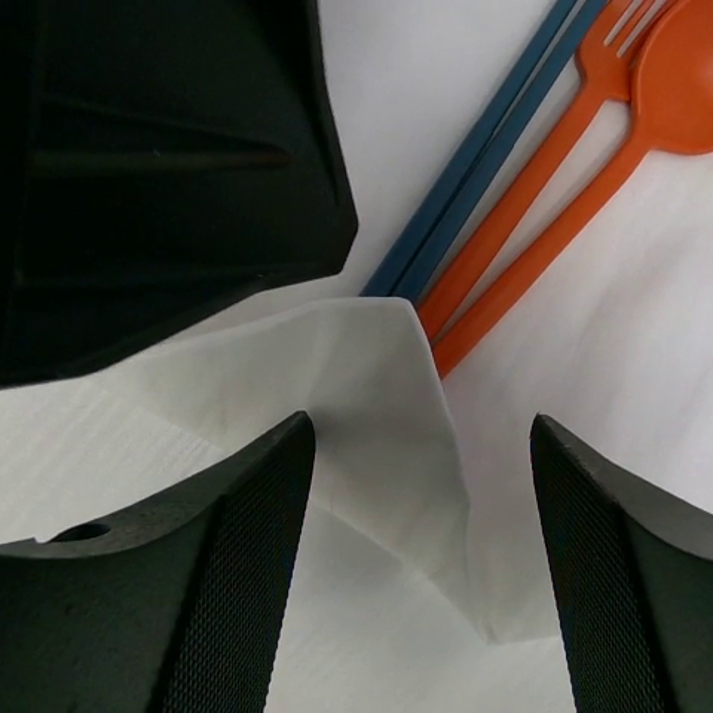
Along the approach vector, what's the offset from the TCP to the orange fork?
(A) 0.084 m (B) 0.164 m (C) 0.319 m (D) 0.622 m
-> (A)
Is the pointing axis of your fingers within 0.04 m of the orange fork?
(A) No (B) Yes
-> (A)
